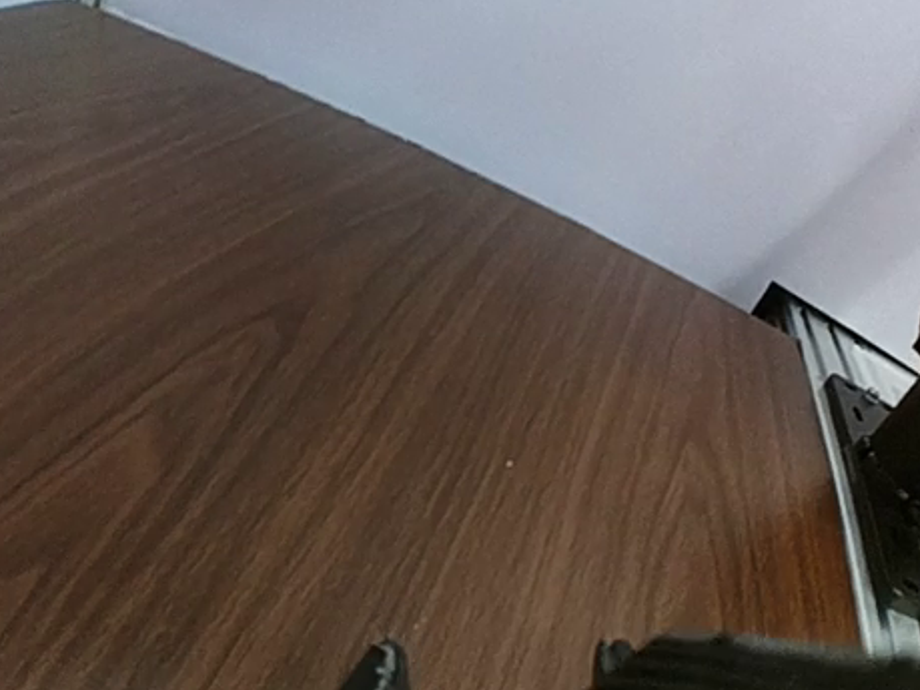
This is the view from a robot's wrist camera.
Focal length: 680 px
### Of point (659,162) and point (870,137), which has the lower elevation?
Point (659,162).

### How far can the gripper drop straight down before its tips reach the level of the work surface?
7.7 centimeters.

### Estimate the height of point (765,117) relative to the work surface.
12.3 centimeters.

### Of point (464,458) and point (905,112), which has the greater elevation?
Point (905,112).

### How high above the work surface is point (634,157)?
4.8 centimeters.

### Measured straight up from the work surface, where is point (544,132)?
3.4 centimeters.

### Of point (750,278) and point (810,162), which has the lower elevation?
Point (750,278).

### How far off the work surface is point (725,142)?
9.1 centimeters.

